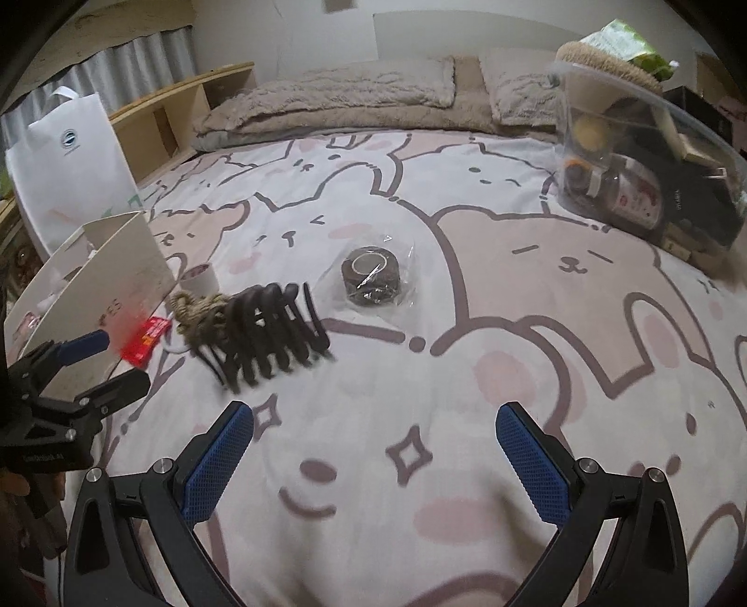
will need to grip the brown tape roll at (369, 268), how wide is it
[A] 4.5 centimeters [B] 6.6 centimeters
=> A
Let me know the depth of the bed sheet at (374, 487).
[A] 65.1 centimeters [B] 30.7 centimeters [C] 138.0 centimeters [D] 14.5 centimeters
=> D
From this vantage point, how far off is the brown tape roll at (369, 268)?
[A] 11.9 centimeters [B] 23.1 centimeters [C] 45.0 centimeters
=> B
